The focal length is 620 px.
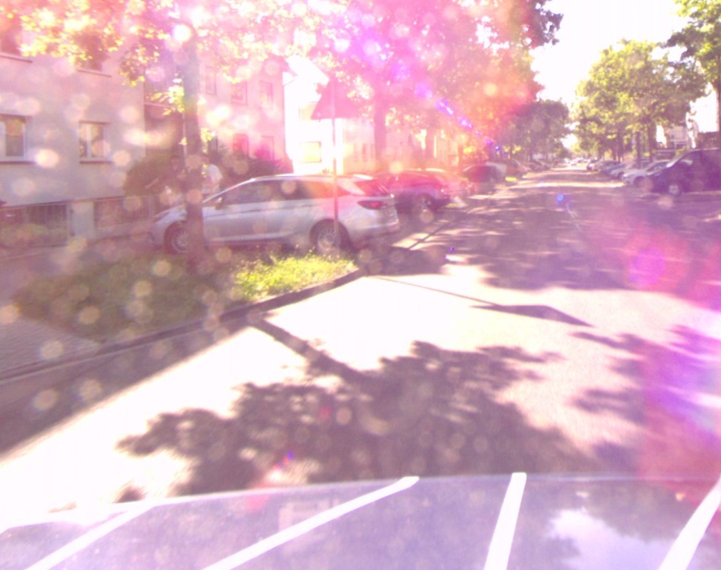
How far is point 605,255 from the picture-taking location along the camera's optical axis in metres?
10.2

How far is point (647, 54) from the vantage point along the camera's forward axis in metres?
33.0

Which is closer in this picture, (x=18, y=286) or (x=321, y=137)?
(x=18, y=286)

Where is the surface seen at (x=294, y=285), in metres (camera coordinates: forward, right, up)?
(9.27, -0.80, 0.03)

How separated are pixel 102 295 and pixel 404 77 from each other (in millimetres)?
18097

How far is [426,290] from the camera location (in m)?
8.64

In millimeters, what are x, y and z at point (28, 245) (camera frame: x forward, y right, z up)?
(15635, -6780, 1035)

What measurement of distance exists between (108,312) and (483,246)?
6759 mm

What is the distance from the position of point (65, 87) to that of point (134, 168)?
3.09 meters

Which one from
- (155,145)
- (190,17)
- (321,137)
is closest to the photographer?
(190,17)

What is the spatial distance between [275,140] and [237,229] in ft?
75.6

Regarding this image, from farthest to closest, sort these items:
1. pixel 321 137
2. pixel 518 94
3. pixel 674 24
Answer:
1. pixel 321 137
2. pixel 518 94
3. pixel 674 24

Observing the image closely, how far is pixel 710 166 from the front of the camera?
71.0ft

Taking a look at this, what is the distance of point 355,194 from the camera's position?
1170 centimetres

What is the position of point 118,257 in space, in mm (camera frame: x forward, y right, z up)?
(13216, -4256, 643)

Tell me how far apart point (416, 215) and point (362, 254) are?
8.39 m

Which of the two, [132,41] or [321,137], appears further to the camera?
[321,137]

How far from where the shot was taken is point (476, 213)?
67.8ft

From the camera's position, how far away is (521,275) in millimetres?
9016

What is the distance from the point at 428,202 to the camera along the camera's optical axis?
1994 cm

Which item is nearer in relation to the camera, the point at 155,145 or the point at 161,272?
the point at 161,272

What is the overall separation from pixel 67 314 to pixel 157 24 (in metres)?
3.63

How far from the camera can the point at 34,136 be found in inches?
774
